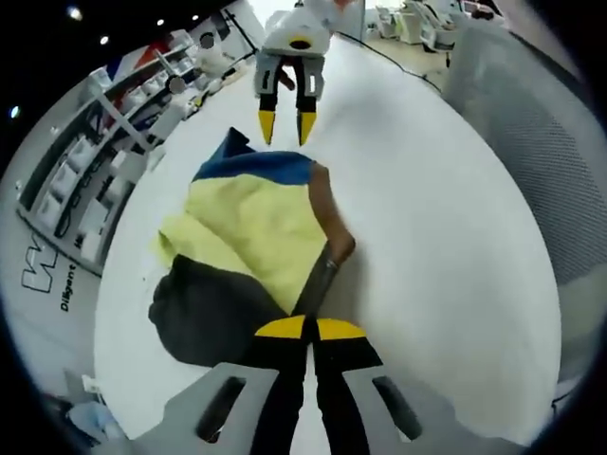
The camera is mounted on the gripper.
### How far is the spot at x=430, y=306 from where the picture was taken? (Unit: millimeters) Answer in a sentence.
In this image, the depth of the spot at x=430, y=306 is roughly 123 mm.

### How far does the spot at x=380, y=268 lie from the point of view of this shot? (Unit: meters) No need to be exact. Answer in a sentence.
Along the camera's viewing axis, the spot at x=380, y=268 is 0.15 m out.

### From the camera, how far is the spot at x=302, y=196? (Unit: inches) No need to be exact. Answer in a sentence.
Seen from the camera, the spot at x=302, y=196 lies at a depth of 9 in.

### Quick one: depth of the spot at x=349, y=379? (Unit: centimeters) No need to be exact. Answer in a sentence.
The camera is separated from the spot at x=349, y=379 by 5 cm.

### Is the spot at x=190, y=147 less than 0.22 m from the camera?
No.

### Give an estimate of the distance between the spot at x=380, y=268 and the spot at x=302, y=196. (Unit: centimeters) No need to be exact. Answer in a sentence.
A string stretched from the spot at x=380, y=268 to the spot at x=302, y=196 would measure 11 cm.

